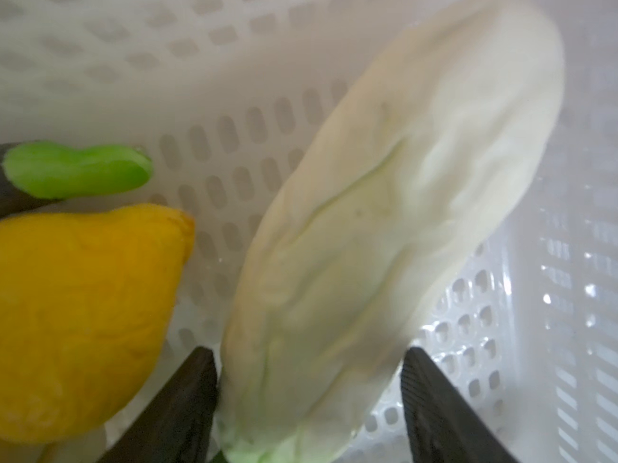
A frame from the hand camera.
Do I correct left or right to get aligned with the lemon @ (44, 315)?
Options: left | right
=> left
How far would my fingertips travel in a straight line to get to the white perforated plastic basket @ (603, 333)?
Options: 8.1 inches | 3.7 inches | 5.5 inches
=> 3.7 inches
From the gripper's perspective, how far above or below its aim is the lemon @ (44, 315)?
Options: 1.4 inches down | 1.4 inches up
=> 1.4 inches up
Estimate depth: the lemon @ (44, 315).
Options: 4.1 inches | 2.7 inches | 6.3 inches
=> 2.7 inches
